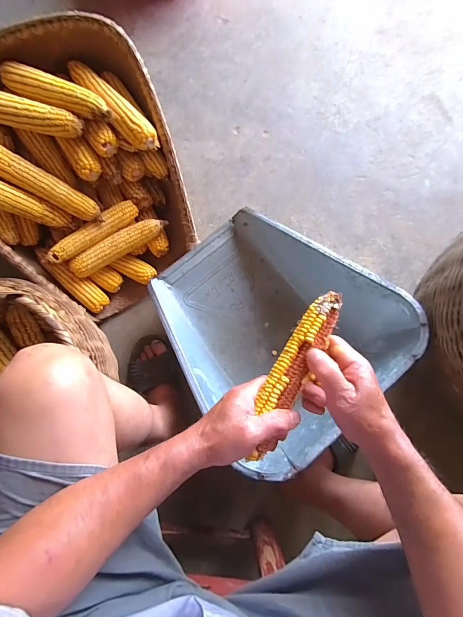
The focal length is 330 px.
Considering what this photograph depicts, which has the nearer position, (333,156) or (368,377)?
(368,377)

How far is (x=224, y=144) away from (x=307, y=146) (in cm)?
22.3

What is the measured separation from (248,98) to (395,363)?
786 millimetres

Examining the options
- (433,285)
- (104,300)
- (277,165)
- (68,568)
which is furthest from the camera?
(277,165)

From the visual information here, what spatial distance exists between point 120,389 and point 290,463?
0.312 meters

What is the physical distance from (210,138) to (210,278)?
1.329ft

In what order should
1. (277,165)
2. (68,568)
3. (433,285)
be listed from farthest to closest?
(277,165), (433,285), (68,568)

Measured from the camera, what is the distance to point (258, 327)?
0.790 metres

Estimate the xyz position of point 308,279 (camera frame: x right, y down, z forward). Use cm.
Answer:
(16.9, -6.3, 73.9)

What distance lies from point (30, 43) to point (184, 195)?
1.190 feet

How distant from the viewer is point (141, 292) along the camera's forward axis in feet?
2.653

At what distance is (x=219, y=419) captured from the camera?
13.67 inches

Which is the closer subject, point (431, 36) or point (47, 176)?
point (47, 176)

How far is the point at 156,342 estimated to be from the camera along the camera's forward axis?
2.557 feet

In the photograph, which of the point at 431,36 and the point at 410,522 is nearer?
the point at 410,522

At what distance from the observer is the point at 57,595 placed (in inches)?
10.38

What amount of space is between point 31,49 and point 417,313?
0.832 metres

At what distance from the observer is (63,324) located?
1.683ft

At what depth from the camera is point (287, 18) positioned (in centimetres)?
97.1

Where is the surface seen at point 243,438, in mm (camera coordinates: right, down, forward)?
(11, 130, 326)

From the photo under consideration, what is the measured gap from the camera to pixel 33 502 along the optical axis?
31.1 cm

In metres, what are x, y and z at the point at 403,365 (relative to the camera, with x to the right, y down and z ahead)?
(0.289, 0.098, 0.568)

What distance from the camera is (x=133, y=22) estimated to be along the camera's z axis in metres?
0.917
